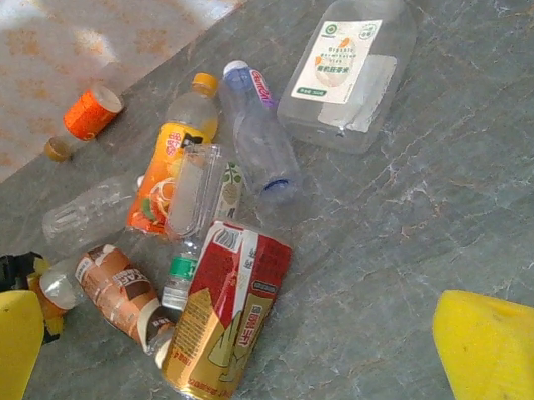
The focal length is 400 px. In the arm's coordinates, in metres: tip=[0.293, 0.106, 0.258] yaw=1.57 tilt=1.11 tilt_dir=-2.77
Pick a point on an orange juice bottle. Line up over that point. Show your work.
Orange juice bottle: at (193, 113)
Where the gripper would land: (453, 362)
Gap right in the image ≈ -0.197 m
Gap up in the image ≈ 0.263 m
Image right, in the arm's axes = (cos(yaw), sin(yaw)) = (cos(1.57), sin(1.57)) = (0.001, 1.000)
Image up, in the arm's axes = (-sin(yaw), cos(yaw)) = (-1.000, 0.001)
Move = gap right · image right + gap up · image up = -0.197 · (0.001, 1.000) + 0.263 · (-1.000, 0.001) = (-0.263, -0.197) m
Target = tip + move = (0.293, 0.106) + (-0.263, -0.197) = (0.030, -0.091) m
Length of the move = √((-0.263)² + (-0.197)²) = 0.329 m
Already lined up (within 0.02 m)? 0.329 ≥ 0.02, so no
